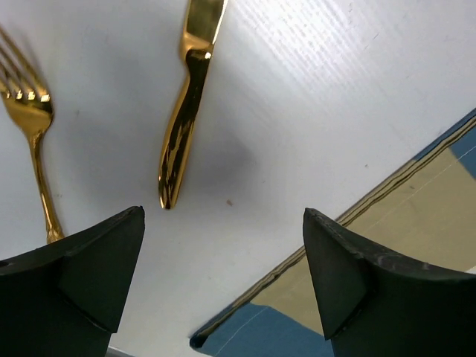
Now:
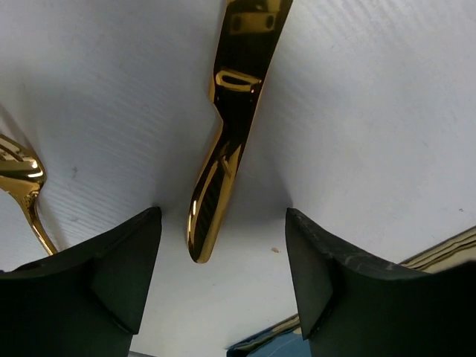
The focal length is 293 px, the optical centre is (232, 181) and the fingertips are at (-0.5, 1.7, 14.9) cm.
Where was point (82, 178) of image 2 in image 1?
[82, 120]
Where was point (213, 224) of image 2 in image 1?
[180, 168]
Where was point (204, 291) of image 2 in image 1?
[169, 250]
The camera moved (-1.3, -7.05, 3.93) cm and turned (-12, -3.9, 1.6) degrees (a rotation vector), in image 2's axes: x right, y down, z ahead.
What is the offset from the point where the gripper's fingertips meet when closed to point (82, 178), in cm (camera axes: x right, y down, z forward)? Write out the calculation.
Same point in image 1: (82, 120)
Lens distortion: small
With the camera's turn undone = (82, 120) rotated by (12, 3.9, -1.6) degrees = (95, 60)
Disparity in y = 60 - 178 = -118 px
Pixels from centre = 60 - 181 = -121 px
Depth = (focal length * move down - pixels from centre * move ahead) / disparity = (293 * (-7.05) - (-121) * 3.93) / (-118) = (-2065.65 - (-475.53)) / (-118) = -1590.12 / (-118) = 13.5 cm
Right of the camera = (x - centre x) * depth / focal length = (82 - 232) * 13.5 / 293 = -6.9 cm
Down from the camera = (y - centre y) * depth / focal length = (178 - 181) * 13.5 / 293 = -0.1 cm
Offset = (right, down, depth) - fingertips = (-6.9, -0.1, 13.5) - (-0.5, 1.7, 14.9) = (-6.4, -1.8, -1.4) cm
Between the fingers? no
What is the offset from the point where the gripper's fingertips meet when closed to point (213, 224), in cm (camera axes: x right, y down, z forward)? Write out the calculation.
Same point in image 1: (180, 168)
Lens distortion: small
With the camera's turn undone = (180, 168) rotated by (12, 3.9, -1.6) degrees = (198, 107)
Disparity in y = 107 - 224 = -117 px
Pixels from centre = 107 - 181 = -74 px
Depth = (focal length * move down - pixels from centre * move ahead) / disparity = (293 * (-7.05) - (-74) * 3.93) / (-117) = (-2065.65 - (-290.82)) / (-117) = -1774.83 / (-117) = 15.2 cm
Right of the camera = (x - centre x) * depth / focal length = (213 - 232) * 15.2 / 293 = -1.0 cm
Down from the camera = (y - centre y) * depth / focal length = (224 - 181) * 15.2 / 293 = 2.2 cm
Offset = (right, down, depth) - fingertips = (-1.0, 2.2, 15.2) - (-0.5, 1.7, 14.9) = (-0.5, 0.5, 0.3) cm
Between the fingers? yes
